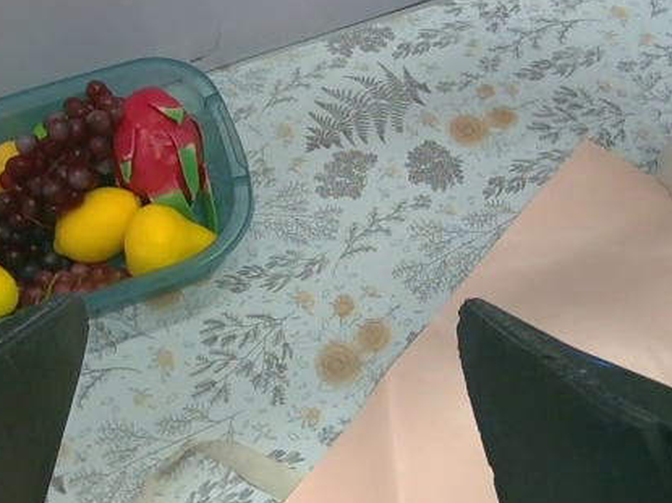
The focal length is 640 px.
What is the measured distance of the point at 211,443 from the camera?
528 mm

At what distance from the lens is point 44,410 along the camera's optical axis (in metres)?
0.121

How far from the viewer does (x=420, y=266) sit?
0.612 m

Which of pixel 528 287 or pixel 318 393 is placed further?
pixel 528 287

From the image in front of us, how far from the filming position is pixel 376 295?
59.9 centimetres

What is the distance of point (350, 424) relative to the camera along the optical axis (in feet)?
1.788

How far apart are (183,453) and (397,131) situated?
1.267 ft

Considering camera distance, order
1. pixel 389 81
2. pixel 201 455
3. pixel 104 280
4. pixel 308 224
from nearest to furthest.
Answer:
pixel 201 455
pixel 104 280
pixel 308 224
pixel 389 81

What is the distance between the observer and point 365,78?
0.715 m

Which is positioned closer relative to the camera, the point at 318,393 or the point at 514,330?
the point at 514,330

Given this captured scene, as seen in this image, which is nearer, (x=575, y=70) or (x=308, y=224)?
(x=308, y=224)

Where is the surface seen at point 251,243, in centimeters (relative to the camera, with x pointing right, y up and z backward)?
(-8.3, 0.8, -62.3)

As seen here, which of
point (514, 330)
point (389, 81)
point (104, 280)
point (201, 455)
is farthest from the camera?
point (389, 81)

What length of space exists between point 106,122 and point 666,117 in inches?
22.37

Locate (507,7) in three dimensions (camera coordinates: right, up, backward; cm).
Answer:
(20.3, 29.0, -76.3)

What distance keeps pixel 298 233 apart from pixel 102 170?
196 mm

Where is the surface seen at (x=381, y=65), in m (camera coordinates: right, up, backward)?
(0.051, 0.212, -0.724)

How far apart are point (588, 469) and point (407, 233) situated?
53.8 centimetres

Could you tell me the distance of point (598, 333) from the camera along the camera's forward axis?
22.92 inches

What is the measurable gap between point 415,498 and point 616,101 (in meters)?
0.465

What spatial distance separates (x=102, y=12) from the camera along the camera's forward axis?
24.28 inches

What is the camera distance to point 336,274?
0.608m

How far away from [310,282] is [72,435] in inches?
9.95
